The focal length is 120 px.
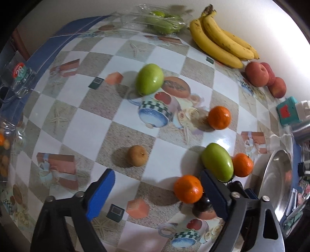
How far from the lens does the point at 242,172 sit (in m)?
0.137

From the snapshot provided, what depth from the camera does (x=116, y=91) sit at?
0.169 m

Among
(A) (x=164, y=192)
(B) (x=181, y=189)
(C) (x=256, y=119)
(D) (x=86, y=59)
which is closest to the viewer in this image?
(B) (x=181, y=189)

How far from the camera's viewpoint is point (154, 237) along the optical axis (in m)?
0.126

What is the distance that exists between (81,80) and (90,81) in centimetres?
2.2

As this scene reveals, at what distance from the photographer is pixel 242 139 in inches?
7.10

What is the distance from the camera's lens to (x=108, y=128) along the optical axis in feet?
0.512

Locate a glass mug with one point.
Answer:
[18,77]

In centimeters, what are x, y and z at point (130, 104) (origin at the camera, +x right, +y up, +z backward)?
(-3.9, 4.7, -16.8)

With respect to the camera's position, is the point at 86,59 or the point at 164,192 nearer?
the point at 164,192

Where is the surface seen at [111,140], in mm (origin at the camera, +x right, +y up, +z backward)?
(-61, -5, -153)

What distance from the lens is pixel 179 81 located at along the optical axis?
0.187 meters

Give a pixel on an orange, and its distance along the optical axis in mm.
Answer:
(187, 188), 121 mm

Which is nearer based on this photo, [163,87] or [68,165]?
[68,165]

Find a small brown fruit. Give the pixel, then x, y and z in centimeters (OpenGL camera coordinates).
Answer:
(137,155), at (-2.2, -2.2, -13.1)

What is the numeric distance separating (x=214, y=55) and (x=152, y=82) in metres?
0.198

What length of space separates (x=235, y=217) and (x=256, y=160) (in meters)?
0.206

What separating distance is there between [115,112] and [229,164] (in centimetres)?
17.0

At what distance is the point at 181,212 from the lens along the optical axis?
0.465ft

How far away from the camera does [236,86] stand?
8.14 inches
